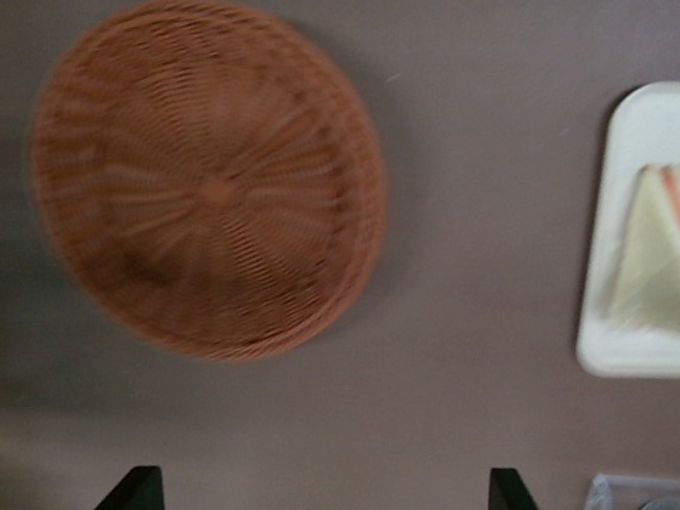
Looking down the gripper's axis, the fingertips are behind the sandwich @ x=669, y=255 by 34.0 cm.
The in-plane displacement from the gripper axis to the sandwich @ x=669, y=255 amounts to 28.0 cm to the right and 3.5 cm up.
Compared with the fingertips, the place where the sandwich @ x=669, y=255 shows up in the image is higher.
